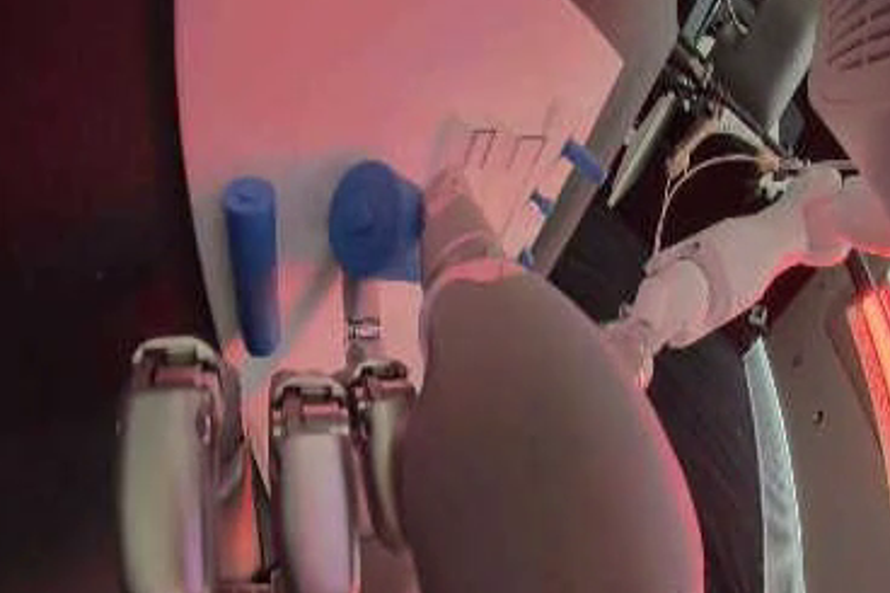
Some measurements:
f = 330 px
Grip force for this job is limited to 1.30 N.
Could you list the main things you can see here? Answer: Blue cylindrical pieces, a pale board, metallic robot fingers, a white robot arm, cables
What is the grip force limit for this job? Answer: The grip force limit is 1.30 N.
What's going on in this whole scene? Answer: Metallic robot fingers are close to the camera, near a pale board with several blue pieces on or around it. The board is lit with a pinkish glow. Off to the right there is a white jointed robot arm, along with some cables and other equipment.
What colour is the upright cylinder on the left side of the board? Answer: It is blue.
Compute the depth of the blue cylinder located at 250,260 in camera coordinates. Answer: Estimated at 7.7 centimeters.
